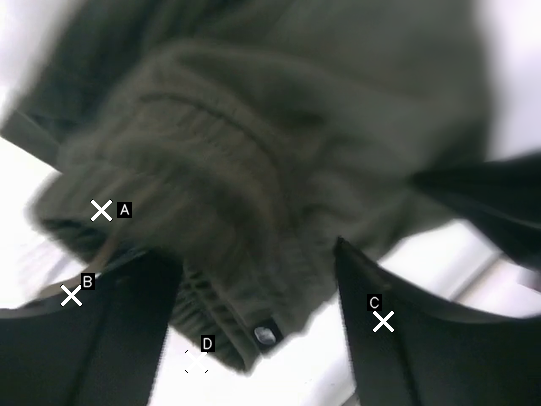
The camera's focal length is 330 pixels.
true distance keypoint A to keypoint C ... 8.1 cm
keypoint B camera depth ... 8.3 cm
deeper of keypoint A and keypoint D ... keypoint D
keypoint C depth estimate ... 8.5 cm
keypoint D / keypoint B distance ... 19.4 cm
